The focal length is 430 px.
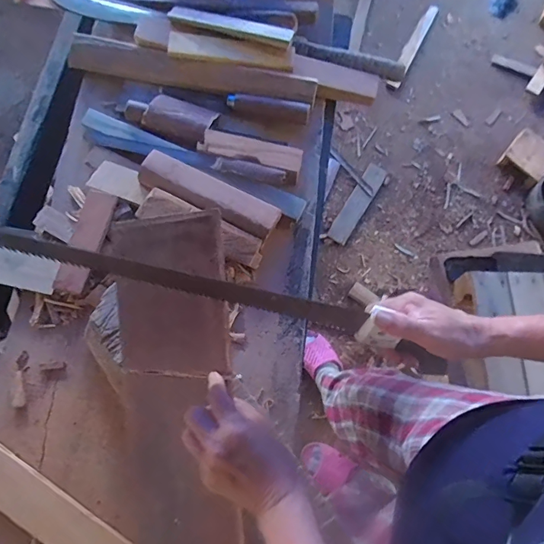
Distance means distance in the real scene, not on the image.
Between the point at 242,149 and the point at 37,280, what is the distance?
0.354 meters

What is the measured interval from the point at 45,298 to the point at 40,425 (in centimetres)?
17.3

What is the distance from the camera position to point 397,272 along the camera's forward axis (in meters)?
1.372

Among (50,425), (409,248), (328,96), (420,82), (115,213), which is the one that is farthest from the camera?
(420,82)

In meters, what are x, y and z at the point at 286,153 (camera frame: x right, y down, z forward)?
(0.022, -0.184, 0.659)

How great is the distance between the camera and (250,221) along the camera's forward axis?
0.620m

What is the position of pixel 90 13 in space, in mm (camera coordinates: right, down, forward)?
(-319, -455, 749)

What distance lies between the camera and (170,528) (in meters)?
0.487

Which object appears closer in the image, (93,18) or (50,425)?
(50,425)

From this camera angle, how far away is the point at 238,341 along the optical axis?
608mm

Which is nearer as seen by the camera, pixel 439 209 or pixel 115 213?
pixel 115 213

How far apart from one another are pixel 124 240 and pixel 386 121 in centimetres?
131.5

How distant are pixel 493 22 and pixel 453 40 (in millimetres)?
193

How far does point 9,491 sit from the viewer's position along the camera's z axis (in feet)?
1.736

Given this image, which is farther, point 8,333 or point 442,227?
point 442,227

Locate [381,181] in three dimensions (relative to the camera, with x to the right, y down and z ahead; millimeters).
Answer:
(381, -317, 1483)

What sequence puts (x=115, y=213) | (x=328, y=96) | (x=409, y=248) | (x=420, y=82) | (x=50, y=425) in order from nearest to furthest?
(x=50, y=425) → (x=115, y=213) → (x=328, y=96) → (x=409, y=248) → (x=420, y=82)

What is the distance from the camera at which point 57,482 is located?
0.539 metres

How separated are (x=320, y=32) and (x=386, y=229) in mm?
770

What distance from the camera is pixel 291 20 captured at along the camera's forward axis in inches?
29.79

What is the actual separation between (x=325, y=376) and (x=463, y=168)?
2.997ft

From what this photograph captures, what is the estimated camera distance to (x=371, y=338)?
1.423ft

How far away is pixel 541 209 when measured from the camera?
1.381 meters
